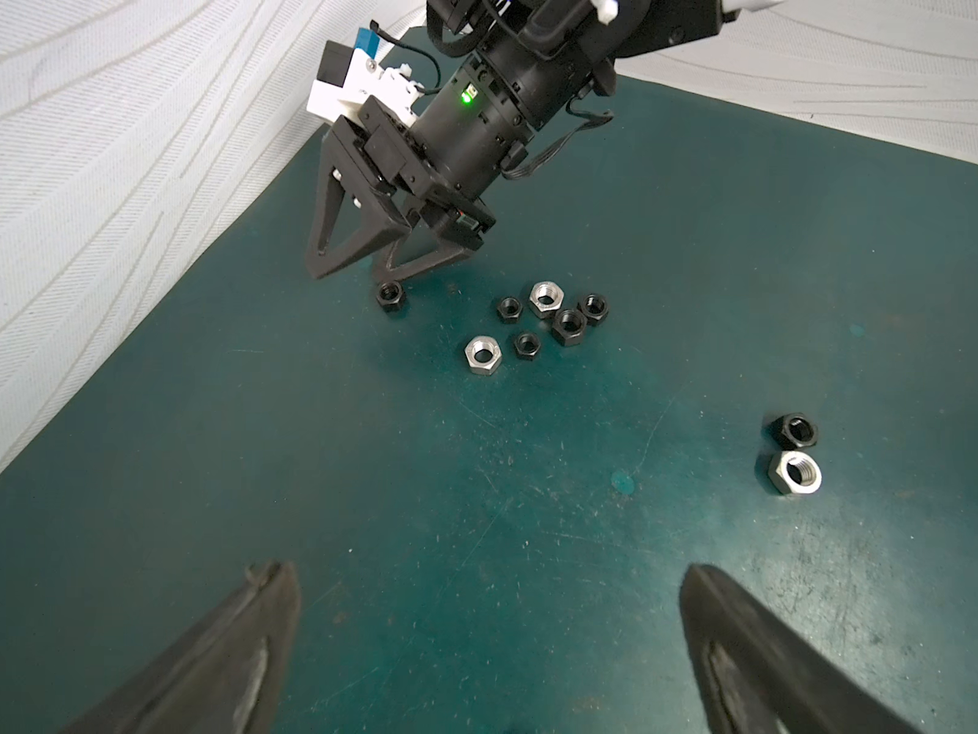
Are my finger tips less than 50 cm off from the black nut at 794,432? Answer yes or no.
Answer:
yes
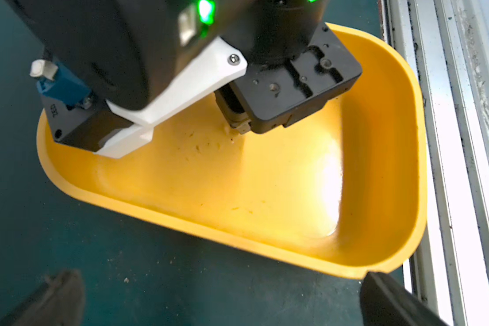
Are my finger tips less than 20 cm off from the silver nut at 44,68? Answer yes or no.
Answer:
yes
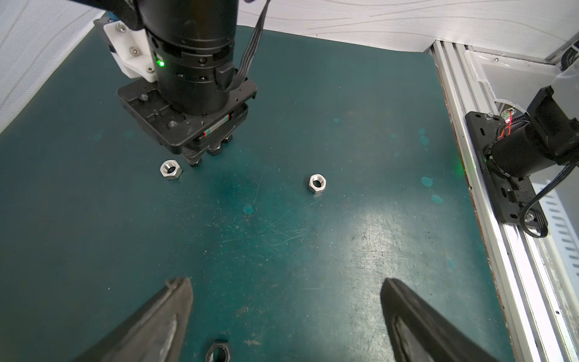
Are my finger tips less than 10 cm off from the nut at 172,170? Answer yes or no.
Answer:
no
